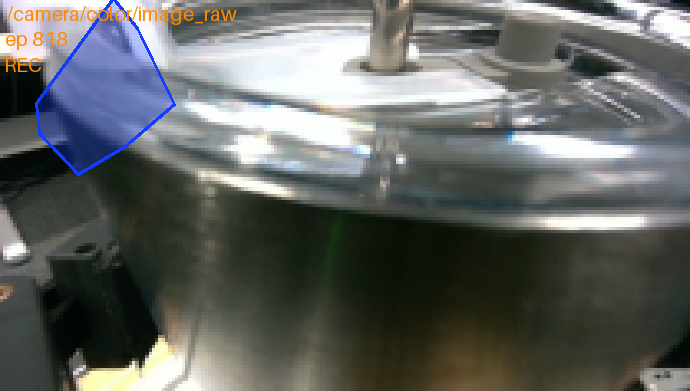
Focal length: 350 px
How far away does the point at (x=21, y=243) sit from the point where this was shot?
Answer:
~1.44 m
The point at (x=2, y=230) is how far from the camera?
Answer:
~1.41 m
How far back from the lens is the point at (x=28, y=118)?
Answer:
~1.53 m
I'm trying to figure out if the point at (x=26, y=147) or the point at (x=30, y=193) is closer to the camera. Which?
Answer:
the point at (x=26, y=147)
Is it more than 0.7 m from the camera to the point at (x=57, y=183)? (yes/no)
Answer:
yes
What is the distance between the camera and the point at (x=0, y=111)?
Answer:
~1.48 m
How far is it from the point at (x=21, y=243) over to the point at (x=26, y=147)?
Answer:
~0.40 m
